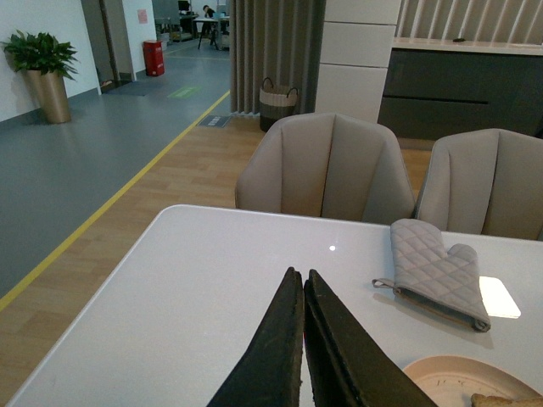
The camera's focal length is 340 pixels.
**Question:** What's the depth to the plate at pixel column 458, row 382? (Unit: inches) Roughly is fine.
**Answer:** 17 in

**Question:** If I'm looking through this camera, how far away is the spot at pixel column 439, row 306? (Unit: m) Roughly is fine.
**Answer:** 0.53 m

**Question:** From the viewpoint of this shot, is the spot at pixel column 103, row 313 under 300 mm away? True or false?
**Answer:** false

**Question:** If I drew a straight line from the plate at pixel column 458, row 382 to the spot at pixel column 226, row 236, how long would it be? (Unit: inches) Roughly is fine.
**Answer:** 19 in

